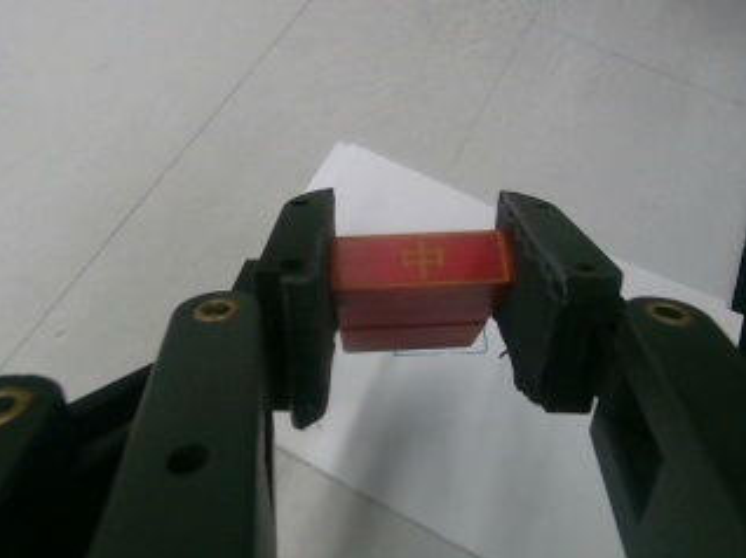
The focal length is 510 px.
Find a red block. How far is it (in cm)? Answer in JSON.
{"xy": [418, 284], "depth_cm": 8.6}
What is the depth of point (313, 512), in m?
0.142
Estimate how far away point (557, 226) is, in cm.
9.2
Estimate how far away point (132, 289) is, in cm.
16.8
